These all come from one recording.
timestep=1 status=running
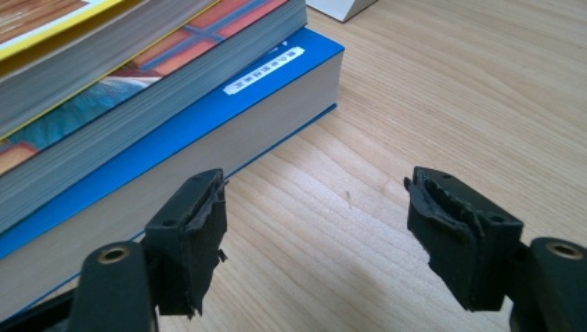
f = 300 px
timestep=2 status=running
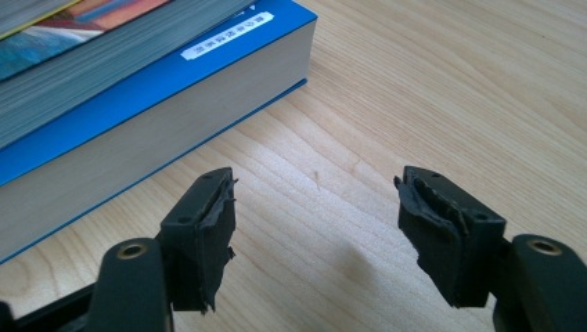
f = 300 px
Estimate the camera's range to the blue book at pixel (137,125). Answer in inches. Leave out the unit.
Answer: 4.2
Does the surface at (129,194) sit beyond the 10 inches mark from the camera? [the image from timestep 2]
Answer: no
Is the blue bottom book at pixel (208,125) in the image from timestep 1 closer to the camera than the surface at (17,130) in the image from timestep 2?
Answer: no
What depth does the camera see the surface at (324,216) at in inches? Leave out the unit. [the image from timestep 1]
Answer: 5.5
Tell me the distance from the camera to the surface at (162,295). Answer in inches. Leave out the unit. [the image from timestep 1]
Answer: 2.6
